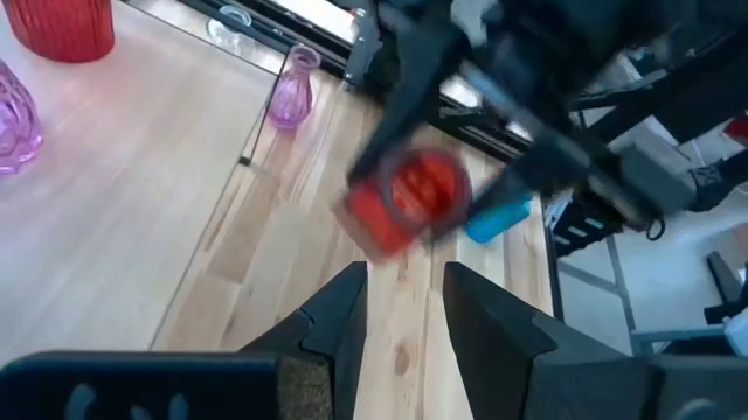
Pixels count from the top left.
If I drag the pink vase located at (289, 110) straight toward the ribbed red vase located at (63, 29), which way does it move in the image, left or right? left
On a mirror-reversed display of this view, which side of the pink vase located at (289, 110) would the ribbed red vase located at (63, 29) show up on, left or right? right
